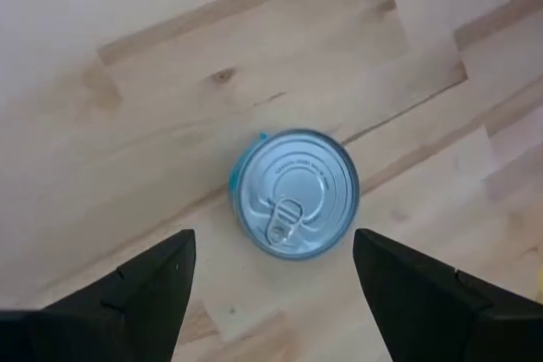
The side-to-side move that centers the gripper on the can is 2.0cm to the right.
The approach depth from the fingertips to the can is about 10.1cm.
